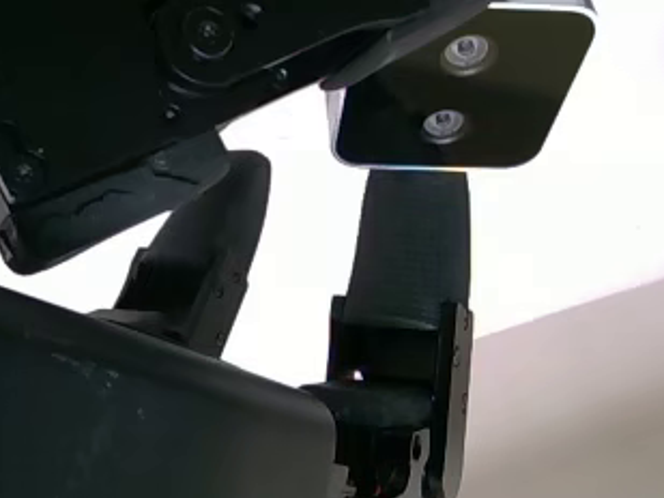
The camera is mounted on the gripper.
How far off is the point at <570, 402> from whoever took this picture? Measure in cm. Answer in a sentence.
The point at <570, 402> has a depth from the camera of 110.2 cm.

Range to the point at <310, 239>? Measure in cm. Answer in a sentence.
From the lens, the point at <310, 239> is about 42.3 cm away.

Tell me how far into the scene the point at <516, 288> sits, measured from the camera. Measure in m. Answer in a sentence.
From the lens, the point at <516, 288> is about 0.660 m away.

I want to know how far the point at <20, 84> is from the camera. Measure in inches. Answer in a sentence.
In camera coordinates, the point at <20, 84> has a depth of 3.0 in.

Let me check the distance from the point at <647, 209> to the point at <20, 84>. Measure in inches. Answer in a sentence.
Between the point at <647, 209> and the point at <20, 84>, the distance is 22.3 in.

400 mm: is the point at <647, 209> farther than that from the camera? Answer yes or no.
yes

